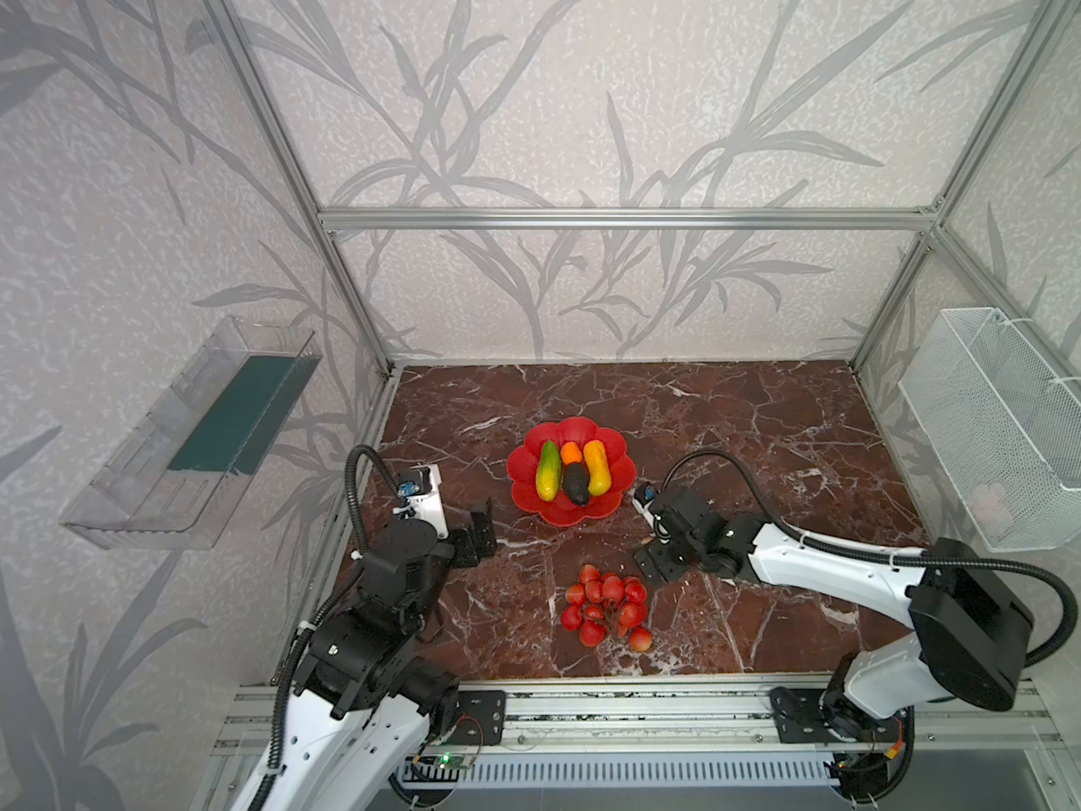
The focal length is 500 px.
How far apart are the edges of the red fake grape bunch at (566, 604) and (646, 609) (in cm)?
14.4
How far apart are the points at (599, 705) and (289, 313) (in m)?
0.86
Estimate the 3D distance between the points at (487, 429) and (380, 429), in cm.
25.1
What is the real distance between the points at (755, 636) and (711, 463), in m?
0.34
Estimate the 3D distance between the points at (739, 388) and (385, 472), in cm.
86.2
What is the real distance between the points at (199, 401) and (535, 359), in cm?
70.6
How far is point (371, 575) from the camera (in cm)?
49.3
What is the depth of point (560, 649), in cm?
82.3
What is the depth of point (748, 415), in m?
1.14
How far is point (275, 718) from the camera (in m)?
0.44
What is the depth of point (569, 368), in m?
1.23
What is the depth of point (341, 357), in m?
1.10
